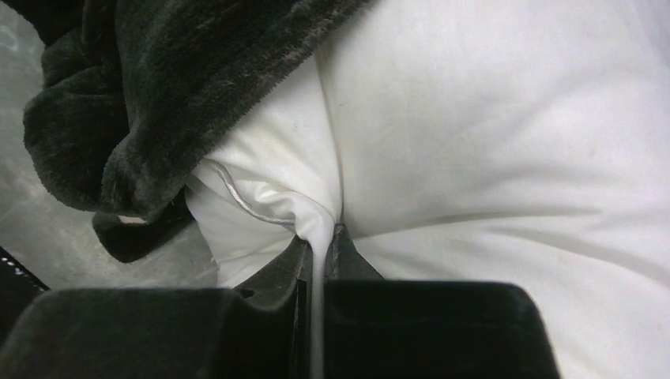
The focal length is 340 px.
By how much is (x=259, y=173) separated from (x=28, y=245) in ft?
0.889

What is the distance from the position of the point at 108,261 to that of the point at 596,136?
1.158ft

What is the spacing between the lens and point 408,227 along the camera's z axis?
5.87 inches

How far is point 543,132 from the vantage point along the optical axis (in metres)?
0.152

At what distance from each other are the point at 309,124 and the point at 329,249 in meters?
0.057

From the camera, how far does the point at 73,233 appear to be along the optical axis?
0.286m

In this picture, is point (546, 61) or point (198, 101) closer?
point (198, 101)

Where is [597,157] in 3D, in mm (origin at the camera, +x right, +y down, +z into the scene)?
(115, -14, 152)

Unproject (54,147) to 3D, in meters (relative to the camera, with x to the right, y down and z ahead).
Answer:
(-0.125, -0.018, 0.148)

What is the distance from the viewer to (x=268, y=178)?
13.9 centimetres

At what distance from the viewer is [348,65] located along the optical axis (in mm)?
151

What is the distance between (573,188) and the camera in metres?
0.151

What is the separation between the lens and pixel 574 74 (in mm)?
155

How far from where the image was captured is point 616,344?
137mm

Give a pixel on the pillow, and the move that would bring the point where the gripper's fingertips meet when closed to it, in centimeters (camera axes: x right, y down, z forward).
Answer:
(490, 158), offset (7.1, -3.2, 0.1)

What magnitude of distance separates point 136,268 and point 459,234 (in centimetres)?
27.8

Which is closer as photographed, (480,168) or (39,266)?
(480,168)

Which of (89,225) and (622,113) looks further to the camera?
(89,225)
